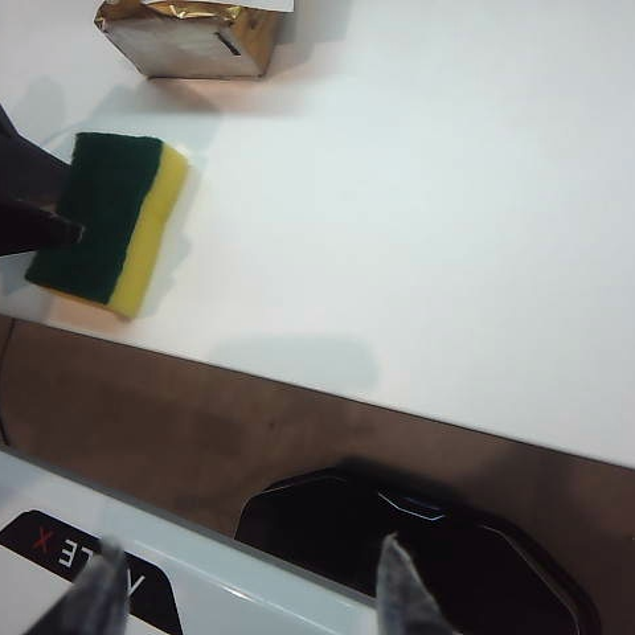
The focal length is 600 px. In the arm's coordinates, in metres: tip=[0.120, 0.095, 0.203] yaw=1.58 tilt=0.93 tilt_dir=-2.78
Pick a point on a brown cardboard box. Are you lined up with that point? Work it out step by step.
Brown cardboard box: at (214, 40)
Going straight down, the gripper lands at: (575, 515)
Error right in the picture ≈ -0.123 m
Error up in the picture ≈ 0.257 m
Picture right, in the arm's axes = (cos(yaw), sin(yaw)) = (cos(1.58), sin(1.58)) = (-0.009, 1.000)
Picture up, in the arm's axes = (-sin(yaw), cos(yaw)) = (-1.000, -0.009)
Move = error right × picture right + error up × picture up = -0.123 × (-0.009, 1.000) + 0.257 × (-1.000, -0.009) = (-0.256, -0.125) m
Goal = tip + move = (0.120, 0.095) + (-0.256, -0.125) = (-0.136, -0.030) m
Distance to move = √((-0.256)² + (-0.125)²) = 0.285 m
Lined up (within 0.02 m)? 0.285 ≥ 0.02, so no
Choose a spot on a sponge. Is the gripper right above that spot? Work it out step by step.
Sponge: at (126, 179)
Going straight down, the gripper lands at: (575, 515)
Error right in the picture ≈ -0.188 m
Error up in the picture ≈ 0.190 m
Picture right, in the arm's axes = (cos(yaw), sin(yaw)) = (cos(1.58), sin(1.58)) = (-0.009, 1.000)
Picture up, in the arm's axes = (-sin(yaw), cos(yaw)) = (-1.000, -0.009)
Move = error right × picture right + error up × picture up = -0.188 × (-0.009, 1.000) + 0.190 × (-1.000, -0.009) = (-0.188, -0.190) m
Goal = tip + move = (0.120, 0.095) + (-0.188, -0.190) = (-0.068, -0.095) m
Distance to move = √((-0.188)² + (-0.190)²) = 0.267 m
Lined up (within 0.02 m)? 0.267 ≥ 0.02, so no
